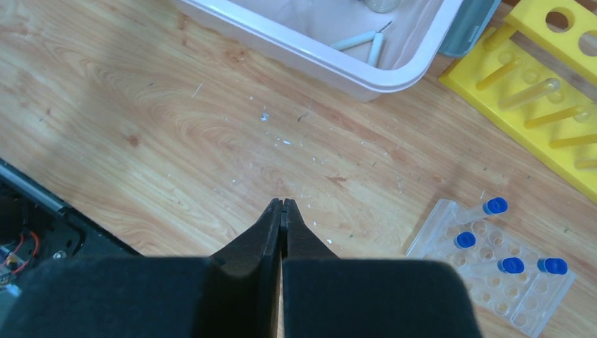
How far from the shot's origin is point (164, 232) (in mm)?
374

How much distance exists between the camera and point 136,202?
38.0 cm

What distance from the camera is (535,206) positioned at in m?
0.330

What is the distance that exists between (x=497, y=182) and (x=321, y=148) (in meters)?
0.197

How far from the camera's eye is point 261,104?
14.53 inches

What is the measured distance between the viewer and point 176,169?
0.377 m

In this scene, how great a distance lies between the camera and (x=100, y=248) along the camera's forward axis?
383mm

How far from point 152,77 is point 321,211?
0.899ft

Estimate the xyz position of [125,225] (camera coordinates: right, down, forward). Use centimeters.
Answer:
(-21.9, 7.1, 38.0)

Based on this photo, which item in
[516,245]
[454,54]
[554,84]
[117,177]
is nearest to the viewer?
[454,54]

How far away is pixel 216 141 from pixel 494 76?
1.009 ft

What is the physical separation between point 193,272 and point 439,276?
2.7 cm

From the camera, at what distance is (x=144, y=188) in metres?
0.380

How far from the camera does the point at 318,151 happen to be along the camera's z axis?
1.177ft

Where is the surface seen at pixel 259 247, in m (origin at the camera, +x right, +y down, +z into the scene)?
(-0.011, 0.022, 0.087)

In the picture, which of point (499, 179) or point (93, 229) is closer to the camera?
point (499, 179)

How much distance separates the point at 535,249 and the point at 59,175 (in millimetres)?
581

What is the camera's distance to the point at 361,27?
14.03 inches

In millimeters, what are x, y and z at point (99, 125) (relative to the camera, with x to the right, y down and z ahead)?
(-260, -57, 392)

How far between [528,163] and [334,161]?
0.697 feet

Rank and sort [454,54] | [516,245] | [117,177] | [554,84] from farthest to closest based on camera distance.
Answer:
[117,177]
[516,245]
[554,84]
[454,54]

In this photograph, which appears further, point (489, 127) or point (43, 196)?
point (43, 196)

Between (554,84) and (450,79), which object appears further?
(450,79)
